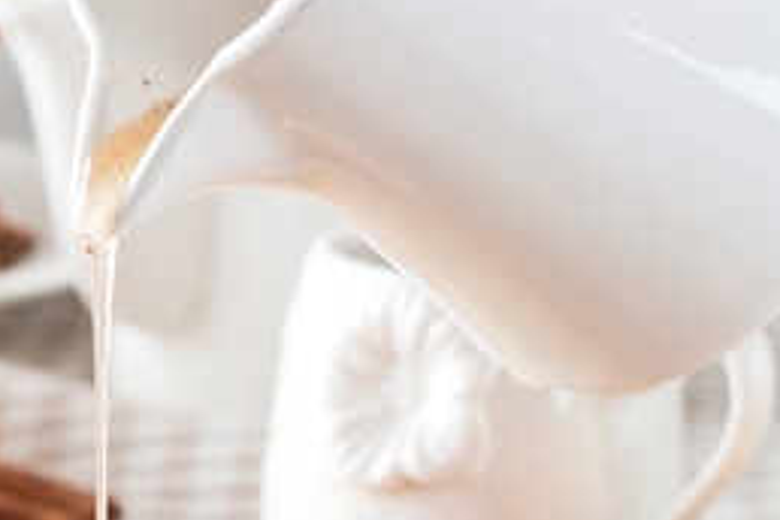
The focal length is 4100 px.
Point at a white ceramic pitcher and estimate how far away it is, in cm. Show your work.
Location: (482, 455)
Edge pixels: (276, 388), (693, 515)
Apparent size = √((693 - 276)² + (515 - 388)²) = 436 px
Actual size ≈ 7.1 cm
Depth = focal length × actual size / apparent size = 4100 × 7.1 / 436 = 66.8 cm
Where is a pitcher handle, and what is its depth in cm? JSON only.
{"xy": [718, 467], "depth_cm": 64.3}
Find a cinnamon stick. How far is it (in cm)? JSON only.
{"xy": [25, 500], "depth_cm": 74.4}
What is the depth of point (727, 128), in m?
0.52
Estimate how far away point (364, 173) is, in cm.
51.7
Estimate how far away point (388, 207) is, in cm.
52.4
